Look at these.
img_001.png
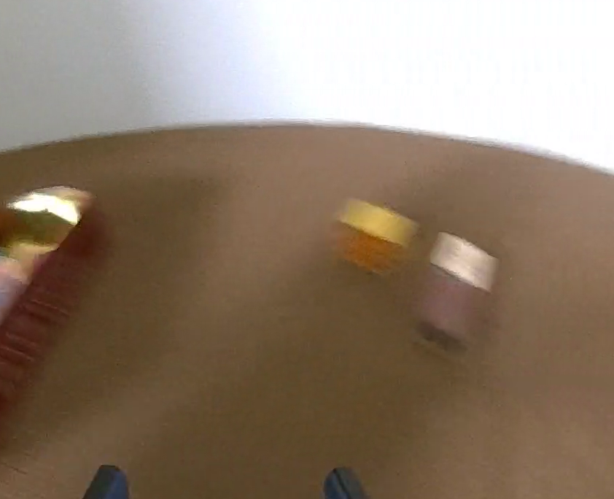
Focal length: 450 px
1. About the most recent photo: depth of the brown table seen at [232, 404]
221 mm
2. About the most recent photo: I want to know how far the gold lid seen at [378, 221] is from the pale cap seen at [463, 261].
63 mm
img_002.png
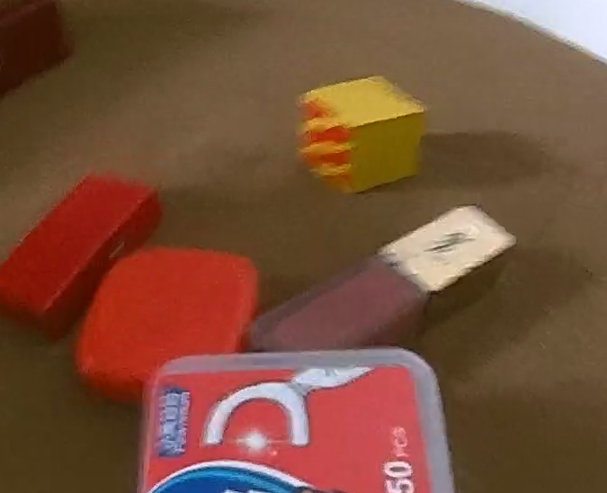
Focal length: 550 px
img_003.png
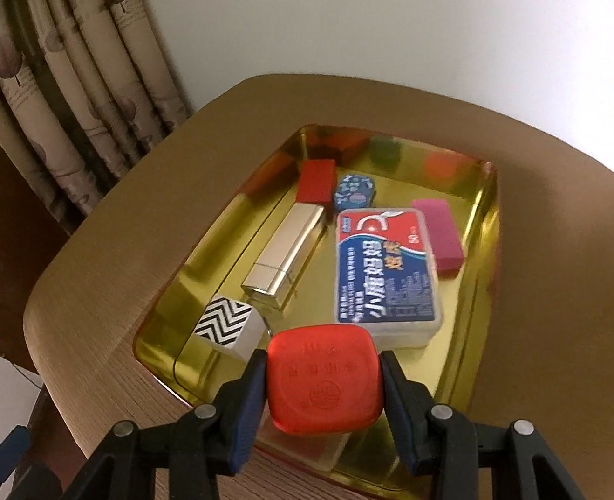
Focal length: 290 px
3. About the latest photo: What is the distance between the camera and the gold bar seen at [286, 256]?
201 mm
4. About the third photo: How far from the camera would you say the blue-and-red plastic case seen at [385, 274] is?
163 mm
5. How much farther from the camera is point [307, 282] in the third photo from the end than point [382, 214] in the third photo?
106 mm
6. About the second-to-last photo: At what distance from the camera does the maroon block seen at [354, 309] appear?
148 mm
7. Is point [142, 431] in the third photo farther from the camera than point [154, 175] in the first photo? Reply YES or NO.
NO
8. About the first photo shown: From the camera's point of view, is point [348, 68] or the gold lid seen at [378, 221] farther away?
point [348, 68]
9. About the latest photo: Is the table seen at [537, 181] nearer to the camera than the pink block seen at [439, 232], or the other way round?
the pink block
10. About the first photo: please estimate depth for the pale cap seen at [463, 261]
286 mm
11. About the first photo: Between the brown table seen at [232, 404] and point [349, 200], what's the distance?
216 mm
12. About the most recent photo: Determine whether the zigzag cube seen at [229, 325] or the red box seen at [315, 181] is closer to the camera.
the zigzag cube
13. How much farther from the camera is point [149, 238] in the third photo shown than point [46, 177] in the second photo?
53 mm
